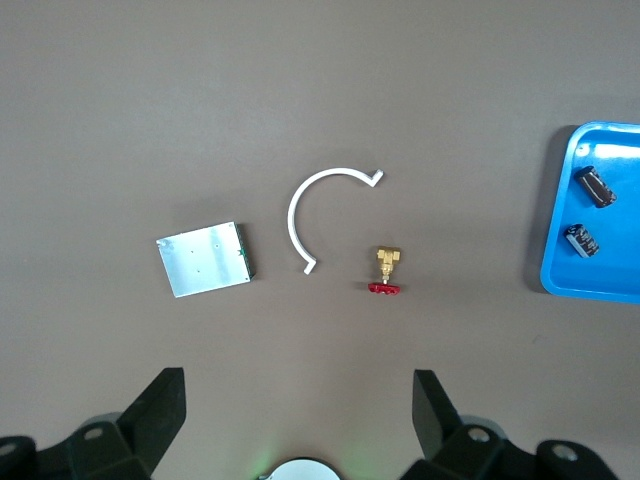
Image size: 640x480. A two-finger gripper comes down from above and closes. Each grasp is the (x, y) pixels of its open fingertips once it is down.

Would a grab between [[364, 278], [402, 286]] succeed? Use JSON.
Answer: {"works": true}

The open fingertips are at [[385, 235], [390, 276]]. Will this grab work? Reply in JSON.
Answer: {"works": false, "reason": "finger_hits_object"}

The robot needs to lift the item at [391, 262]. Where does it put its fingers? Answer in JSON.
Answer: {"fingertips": [[373, 267], [396, 269]]}

